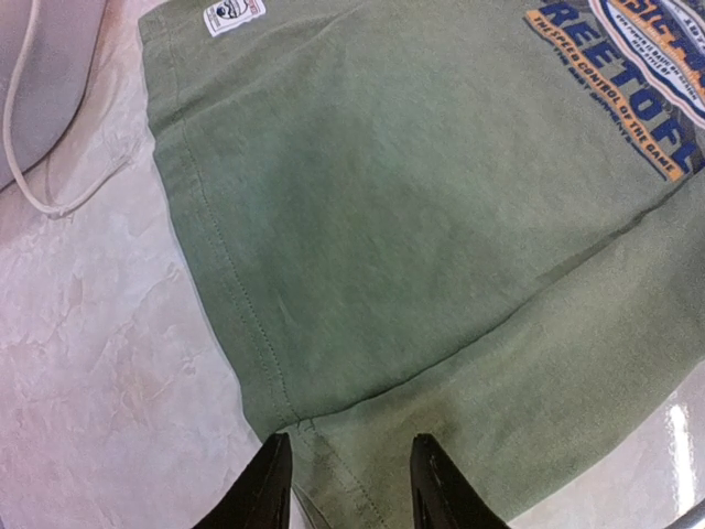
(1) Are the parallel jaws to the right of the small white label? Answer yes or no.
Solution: yes
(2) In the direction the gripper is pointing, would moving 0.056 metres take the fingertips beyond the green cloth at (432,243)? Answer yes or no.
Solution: no
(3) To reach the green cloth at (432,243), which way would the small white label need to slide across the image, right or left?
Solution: right
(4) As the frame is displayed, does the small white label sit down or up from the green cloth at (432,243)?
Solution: up
